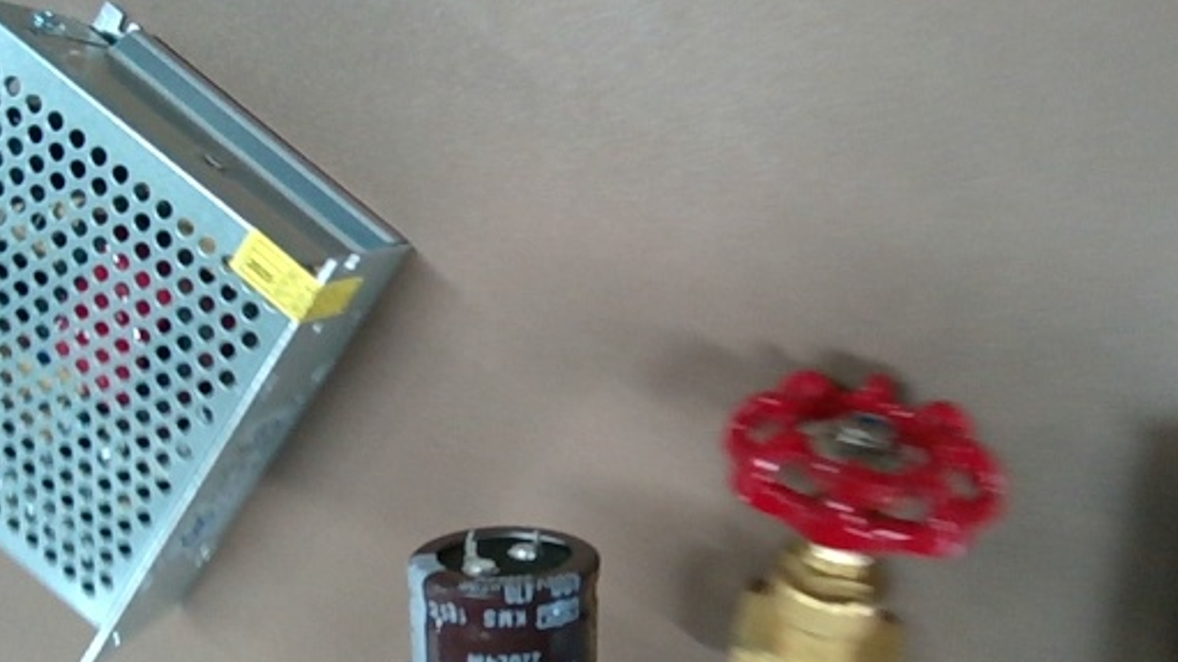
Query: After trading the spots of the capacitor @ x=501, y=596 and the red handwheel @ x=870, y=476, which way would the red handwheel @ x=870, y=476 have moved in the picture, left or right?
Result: left
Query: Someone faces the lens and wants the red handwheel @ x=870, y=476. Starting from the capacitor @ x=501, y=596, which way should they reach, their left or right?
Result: left
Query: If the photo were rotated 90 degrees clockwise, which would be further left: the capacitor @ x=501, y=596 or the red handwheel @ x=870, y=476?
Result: the capacitor
